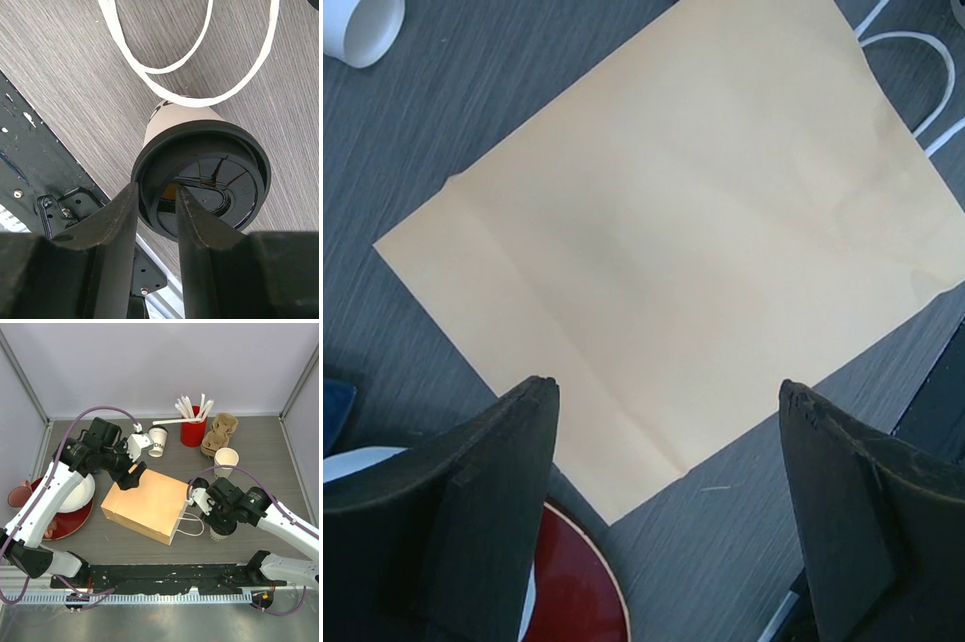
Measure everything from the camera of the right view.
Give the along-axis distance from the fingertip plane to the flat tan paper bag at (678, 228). 5.5 inches from the fingertips.
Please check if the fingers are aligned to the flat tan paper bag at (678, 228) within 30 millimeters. no
